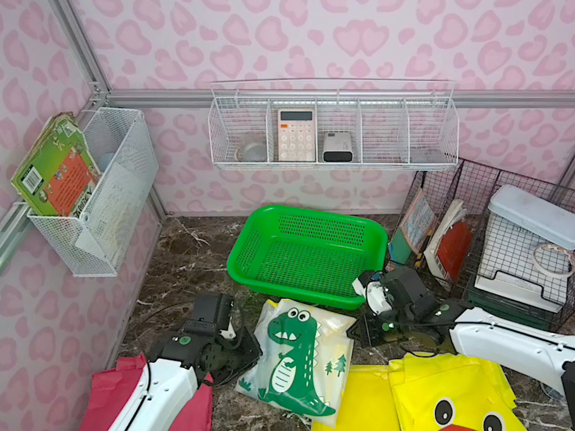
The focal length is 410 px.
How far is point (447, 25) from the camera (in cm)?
87.6
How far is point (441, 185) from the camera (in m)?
1.097
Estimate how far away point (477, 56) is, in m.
0.923
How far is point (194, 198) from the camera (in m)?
1.232
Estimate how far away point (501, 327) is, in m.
0.572
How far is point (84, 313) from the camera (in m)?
0.920
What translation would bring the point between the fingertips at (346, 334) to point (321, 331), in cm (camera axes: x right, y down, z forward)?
-5.1, -0.8, -1.3
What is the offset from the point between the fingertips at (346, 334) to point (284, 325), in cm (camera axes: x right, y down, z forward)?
-13.0, -1.6, 0.5
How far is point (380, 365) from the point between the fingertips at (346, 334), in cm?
13.5
